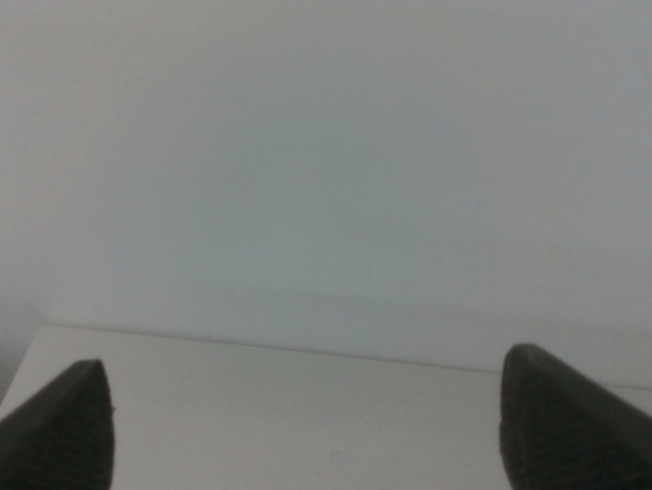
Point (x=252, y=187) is 18.5 cm above the table.
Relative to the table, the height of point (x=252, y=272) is 9.3 cm.
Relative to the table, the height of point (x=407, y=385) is 0.0 cm.
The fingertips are 38.1 cm off the table.
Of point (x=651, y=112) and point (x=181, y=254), point (x=181, y=254) is lower.
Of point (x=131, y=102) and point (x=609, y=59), point (x=131, y=102) is lower.
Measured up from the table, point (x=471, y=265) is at 13.1 cm.
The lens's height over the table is 47.1 cm.
